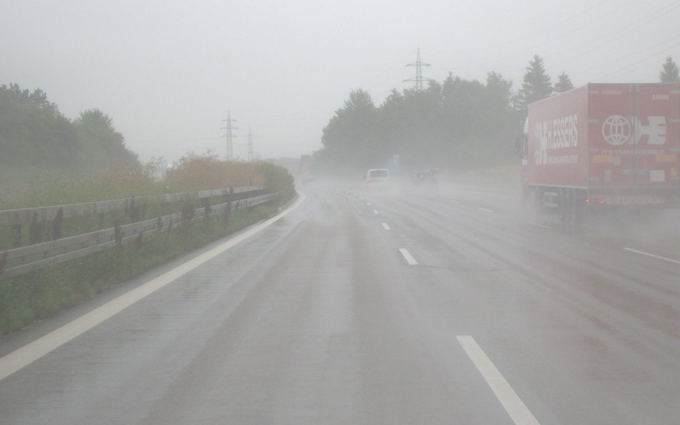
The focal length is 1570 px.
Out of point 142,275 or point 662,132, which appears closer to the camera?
point 142,275

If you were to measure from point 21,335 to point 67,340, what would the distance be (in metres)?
0.76

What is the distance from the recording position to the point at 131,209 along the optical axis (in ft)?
84.8

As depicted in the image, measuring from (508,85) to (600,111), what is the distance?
257 centimetres

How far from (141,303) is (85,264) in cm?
202

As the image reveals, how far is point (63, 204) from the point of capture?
22108 mm

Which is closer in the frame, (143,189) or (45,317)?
(45,317)

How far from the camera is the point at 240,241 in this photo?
1420 inches

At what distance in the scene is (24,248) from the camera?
18403mm

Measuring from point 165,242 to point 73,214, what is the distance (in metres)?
7.56

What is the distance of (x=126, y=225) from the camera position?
82.7ft

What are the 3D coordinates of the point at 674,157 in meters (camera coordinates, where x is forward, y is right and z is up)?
(42.35, 9.05, 1.47)

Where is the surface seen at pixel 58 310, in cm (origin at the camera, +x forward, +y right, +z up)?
(1696, -302, -105)

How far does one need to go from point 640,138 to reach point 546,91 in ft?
9.21

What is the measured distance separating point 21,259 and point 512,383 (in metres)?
6.06

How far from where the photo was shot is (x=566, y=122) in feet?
140

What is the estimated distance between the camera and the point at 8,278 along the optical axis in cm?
1546

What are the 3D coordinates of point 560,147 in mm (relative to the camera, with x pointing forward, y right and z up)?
(42603, 6003, 1757)

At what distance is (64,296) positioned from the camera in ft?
56.6

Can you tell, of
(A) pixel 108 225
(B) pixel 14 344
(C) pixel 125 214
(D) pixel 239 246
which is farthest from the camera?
(D) pixel 239 246

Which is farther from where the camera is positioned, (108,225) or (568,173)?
(568,173)

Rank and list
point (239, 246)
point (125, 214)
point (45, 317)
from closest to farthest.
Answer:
point (45, 317) → point (125, 214) → point (239, 246)

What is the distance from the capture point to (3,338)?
14420 mm
